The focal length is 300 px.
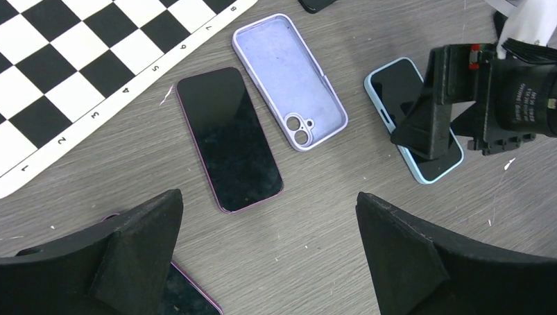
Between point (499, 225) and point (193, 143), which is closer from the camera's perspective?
point (193, 143)

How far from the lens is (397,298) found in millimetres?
100

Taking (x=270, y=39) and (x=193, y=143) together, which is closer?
(x=193, y=143)

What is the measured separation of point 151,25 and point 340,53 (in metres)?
0.217

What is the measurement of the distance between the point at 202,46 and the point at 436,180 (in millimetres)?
314

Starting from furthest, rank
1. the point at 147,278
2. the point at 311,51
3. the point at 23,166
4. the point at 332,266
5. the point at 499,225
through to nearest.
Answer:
1. the point at 499,225
2. the point at 311,51
3. the point at 332,266
4. the point at 23,166
5. the point at 147,278

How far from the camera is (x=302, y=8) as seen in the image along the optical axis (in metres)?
0.363

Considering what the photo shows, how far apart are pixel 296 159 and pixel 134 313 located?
0.817 ft

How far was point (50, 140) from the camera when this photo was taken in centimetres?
27.1

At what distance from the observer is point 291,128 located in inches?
13.19

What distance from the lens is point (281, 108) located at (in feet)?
1.089

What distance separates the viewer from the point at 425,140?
0.300m

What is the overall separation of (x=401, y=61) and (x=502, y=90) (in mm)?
140

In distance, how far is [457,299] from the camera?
0.068 metres

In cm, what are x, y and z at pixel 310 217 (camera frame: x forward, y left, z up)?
(32.5, -3.4, -6.5)

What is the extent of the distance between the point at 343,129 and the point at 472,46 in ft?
0.474

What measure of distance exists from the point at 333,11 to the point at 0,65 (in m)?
0.354

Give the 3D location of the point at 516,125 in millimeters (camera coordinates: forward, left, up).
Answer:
(253, -200, 27)

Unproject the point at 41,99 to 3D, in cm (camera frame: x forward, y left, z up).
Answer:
(27.4, 22.2, 5.4)

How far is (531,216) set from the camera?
15.99 inches

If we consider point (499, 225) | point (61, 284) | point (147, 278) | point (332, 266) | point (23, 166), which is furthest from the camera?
point (499, 225)

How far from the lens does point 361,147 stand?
13.95 inches
